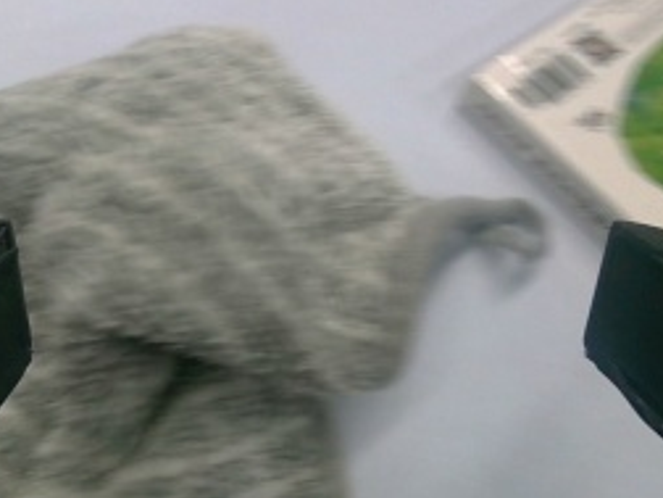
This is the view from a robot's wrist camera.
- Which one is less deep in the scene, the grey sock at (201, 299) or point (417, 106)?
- The grey sock at (201, 299).
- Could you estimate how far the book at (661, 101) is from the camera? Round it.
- 22 cm.
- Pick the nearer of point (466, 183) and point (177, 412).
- Point (177, 412).
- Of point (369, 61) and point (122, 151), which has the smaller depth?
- Point (122, 151).
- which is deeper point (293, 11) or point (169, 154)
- Point (293, 11).
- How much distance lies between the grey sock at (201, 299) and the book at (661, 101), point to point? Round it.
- 18 cm.
